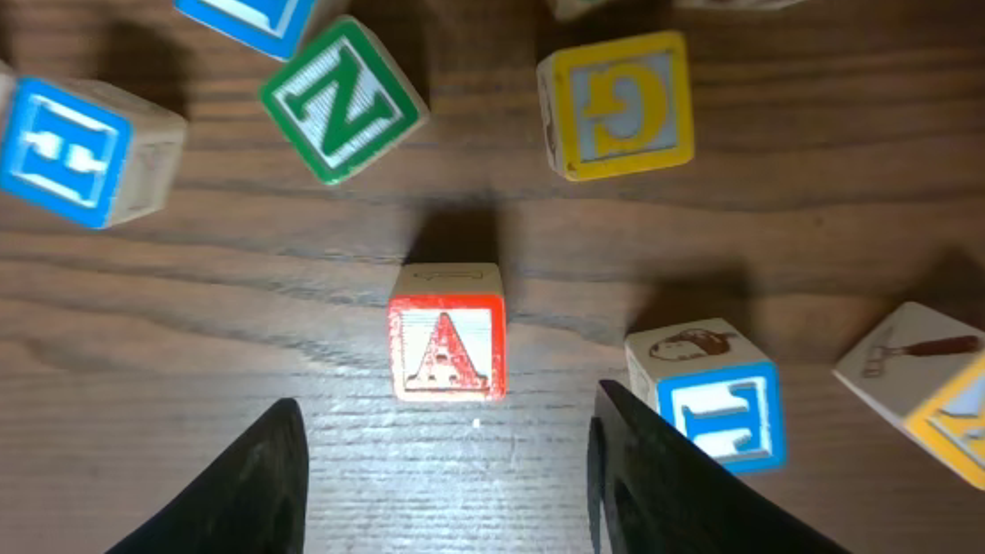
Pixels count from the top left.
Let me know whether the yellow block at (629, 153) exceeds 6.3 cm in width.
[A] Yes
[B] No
B
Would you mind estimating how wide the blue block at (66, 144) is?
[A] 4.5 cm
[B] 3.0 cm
B
